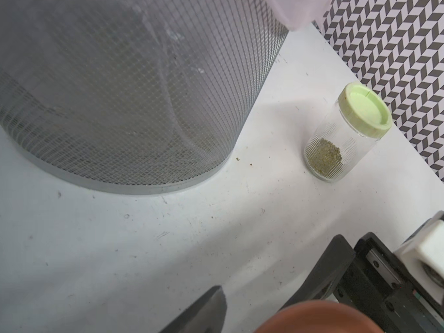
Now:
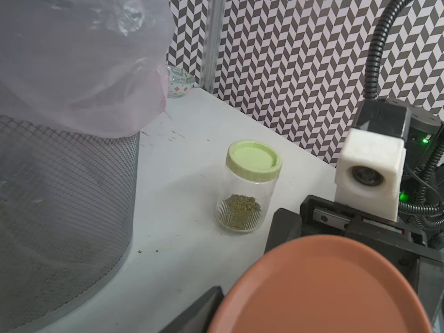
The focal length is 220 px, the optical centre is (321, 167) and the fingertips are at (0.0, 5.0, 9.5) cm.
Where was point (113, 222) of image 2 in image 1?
[236, 121]
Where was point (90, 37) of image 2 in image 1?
out of view
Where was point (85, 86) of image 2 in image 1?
out of view
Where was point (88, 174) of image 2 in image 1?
[241, 61]
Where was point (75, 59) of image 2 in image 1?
out of view
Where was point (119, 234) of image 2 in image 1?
[234, 136]
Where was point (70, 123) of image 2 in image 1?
out of view
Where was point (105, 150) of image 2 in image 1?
[264, 39]
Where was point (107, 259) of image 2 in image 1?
[219, 155]
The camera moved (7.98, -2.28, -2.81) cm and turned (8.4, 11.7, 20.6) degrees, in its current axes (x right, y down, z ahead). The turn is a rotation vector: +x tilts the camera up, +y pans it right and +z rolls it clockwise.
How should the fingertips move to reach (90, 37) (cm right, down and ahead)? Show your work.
Match in image 1: out of view, so can't triangulate
Depth: about 11.1 cm
Right of the camera: about -11.7 cm
Down from the camera: about -6.2 cm
Offset = (right, down, depth) - fingertips = (-11.7, -6.2, 11.1) - (0.0, 5.0, 9.5) = (-11.7, -11.2, 1.6) cm
Would the fingertips close on that exact spot? no
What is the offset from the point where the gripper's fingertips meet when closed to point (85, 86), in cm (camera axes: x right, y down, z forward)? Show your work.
Match in image 1: out of view, so can't triangulate
Depth: about 12.0 cm
Right of the camera: about -13.0 cm
Down from the camera: about -4.2 cm
Offset = (right, down, depth) - fingertips = (-13.0, -4.2, 12.0) - (0.0, 5.0, 9.5) = (-13.0, -9.2, 2.5) cm
Would the fingertips close on that exact spot? no
